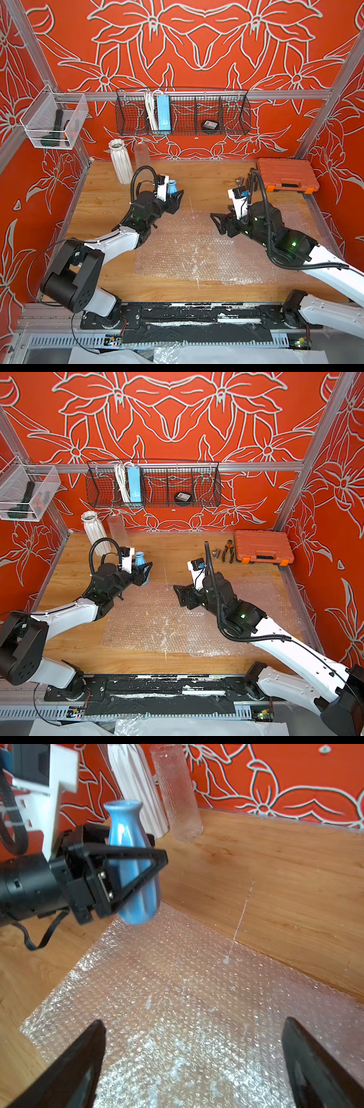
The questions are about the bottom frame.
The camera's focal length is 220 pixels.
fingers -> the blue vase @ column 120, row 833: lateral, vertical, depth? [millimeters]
79 millimeters to the left, 45 millimeters up and 174 millimeters forward
